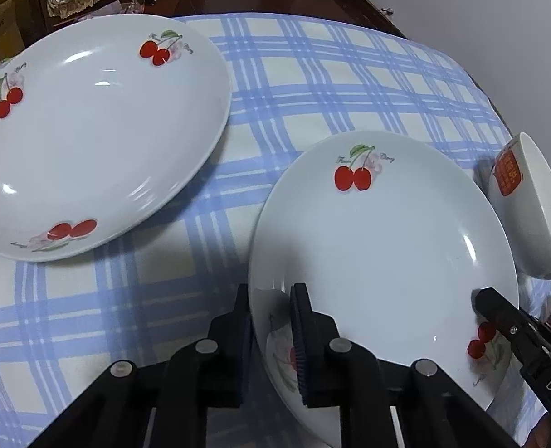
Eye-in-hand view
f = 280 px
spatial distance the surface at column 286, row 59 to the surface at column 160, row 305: 7.4 inches
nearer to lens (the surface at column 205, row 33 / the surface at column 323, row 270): the surface at column 323, row 270
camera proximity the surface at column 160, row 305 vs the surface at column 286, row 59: the surface at column 160, row 305
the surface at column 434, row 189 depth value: 6.7 inches
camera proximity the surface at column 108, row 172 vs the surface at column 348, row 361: the surface at column 348, row 361
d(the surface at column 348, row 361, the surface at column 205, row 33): 9.0 inches
